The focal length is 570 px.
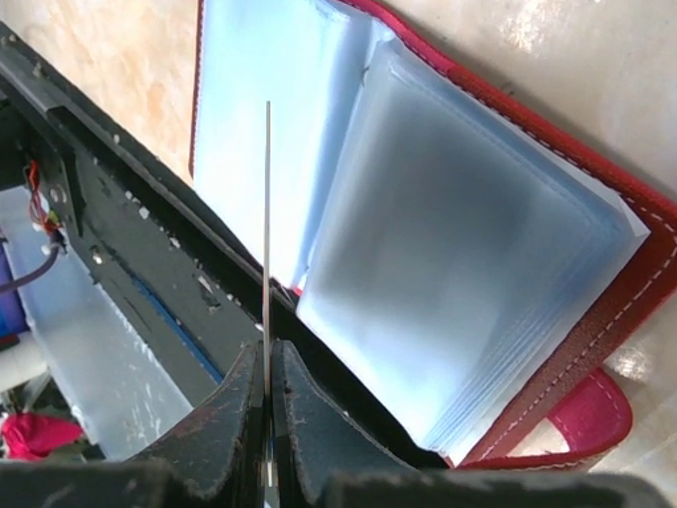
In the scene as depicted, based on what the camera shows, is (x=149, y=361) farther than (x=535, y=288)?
Yes

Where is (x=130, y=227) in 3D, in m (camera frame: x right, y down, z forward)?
(-0.122, -0.016, 0.326)

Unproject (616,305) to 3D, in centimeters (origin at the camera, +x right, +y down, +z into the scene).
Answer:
(5.2, 1.0, 11.2)

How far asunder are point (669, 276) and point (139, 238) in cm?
27.7

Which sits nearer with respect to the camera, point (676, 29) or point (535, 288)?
point (676, 29)

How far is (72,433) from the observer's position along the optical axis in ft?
8.665

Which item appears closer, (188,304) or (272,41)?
(272,41)

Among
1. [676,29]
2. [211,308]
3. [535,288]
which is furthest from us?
[211,308]

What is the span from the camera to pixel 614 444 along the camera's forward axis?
0.121 m

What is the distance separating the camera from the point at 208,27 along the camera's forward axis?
178 mm

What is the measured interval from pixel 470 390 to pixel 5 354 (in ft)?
3.003

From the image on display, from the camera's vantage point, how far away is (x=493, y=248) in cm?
12.3

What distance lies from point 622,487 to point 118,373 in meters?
0.495

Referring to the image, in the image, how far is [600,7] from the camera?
101mm

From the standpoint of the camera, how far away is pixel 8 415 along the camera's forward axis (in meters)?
2.613

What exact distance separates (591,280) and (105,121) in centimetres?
29.4

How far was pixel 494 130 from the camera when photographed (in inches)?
4.50

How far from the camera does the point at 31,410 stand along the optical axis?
2674 millimetres

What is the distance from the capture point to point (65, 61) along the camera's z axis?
1.038 feet

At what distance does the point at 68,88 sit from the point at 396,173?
0.305 metres

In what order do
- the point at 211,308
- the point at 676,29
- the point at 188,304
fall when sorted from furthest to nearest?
the point at 188,304, the point at 211,308, the point at 676,29

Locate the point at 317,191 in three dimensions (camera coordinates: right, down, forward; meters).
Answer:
(-0.006, -0.018, 0.164)

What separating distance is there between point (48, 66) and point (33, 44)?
37mm
